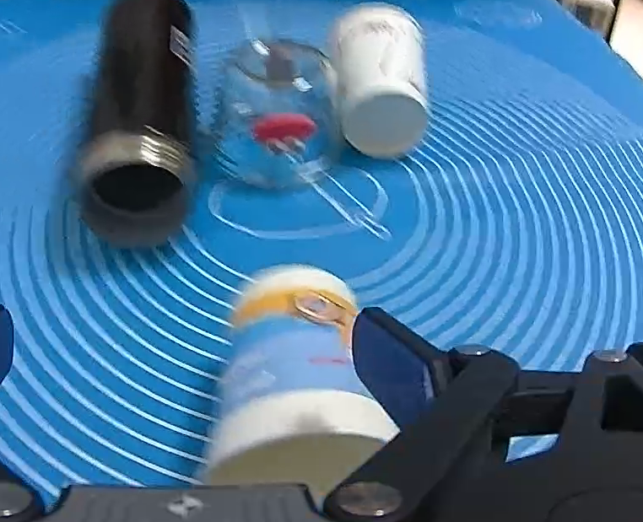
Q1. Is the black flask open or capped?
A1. Open, with no cap on

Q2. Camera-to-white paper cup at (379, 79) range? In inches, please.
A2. 13.6 inches

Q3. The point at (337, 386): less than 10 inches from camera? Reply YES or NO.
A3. YES

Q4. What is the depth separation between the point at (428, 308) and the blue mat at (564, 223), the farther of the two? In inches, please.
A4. 2.0 inches

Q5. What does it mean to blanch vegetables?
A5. Boil them briefly, then cool them quickly in iced water

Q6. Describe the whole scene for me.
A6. A dark flask with a metal rim, a clear glass container with something red showing in it, and two paper cups are on a blue surface patterned with pale curved lines. One cup is mostly white, and the nearer one is printed in blue and orange. Parts of a black gripper show along the bottom of the view, and the picture is a bit blurry.

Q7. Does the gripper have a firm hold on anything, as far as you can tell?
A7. It doesn't look like it, though a paper cup is right by its fingers.

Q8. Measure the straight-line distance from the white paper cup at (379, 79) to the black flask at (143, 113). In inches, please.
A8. 5.4 inches

